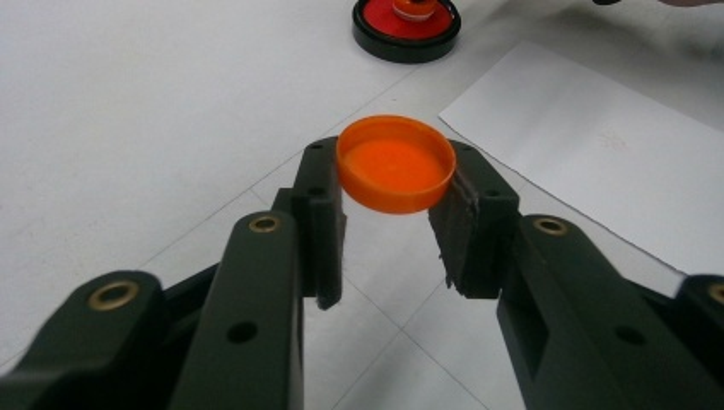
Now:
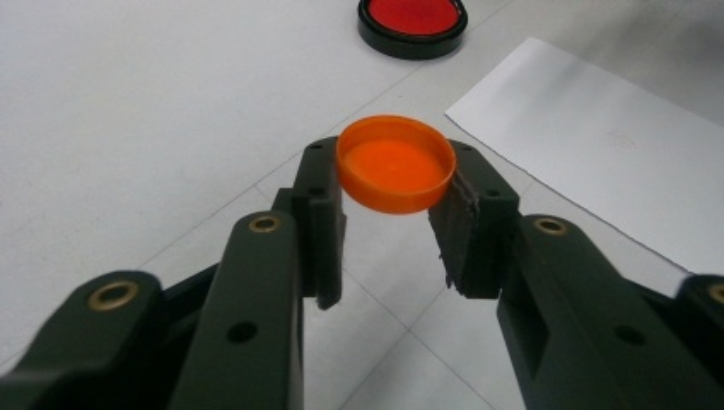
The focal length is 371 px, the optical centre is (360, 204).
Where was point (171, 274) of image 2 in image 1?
[171, 274]
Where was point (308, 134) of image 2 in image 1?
[303, 137]
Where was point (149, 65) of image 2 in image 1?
[147, 70]
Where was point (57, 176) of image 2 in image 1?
[56, 181]
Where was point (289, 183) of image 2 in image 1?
[288, 184]
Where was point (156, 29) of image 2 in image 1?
[153, 35]
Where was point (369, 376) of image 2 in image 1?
[363, 375]
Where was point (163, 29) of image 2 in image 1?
[160, 35]
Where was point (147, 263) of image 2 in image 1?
[145, 265]
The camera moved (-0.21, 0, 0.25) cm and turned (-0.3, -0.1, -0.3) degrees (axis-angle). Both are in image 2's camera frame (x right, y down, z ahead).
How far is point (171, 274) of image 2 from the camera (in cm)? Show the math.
Match in image 1: (171, 274)
Lens distortion: small
Corrected for the turn = (171, 274) rotated by (0.3, 0.1, 0.3) degrees = (172, 271)
Disparity in y = 271 - 274 = -3 px, too small to triangulate
Estimated depth ≈ 14.2 cm
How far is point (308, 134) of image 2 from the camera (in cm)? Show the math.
Match in image 1: (303, 137)
Lens distortion: small
Corrected for the turn = (303, 137) rotated by (0.3, 0.1, 0.3) degrees = (304, 135)
Disparity in x = 304 - 308 = -4 px, too small to triangulate
Estimated depth ≈ 18.6 cm
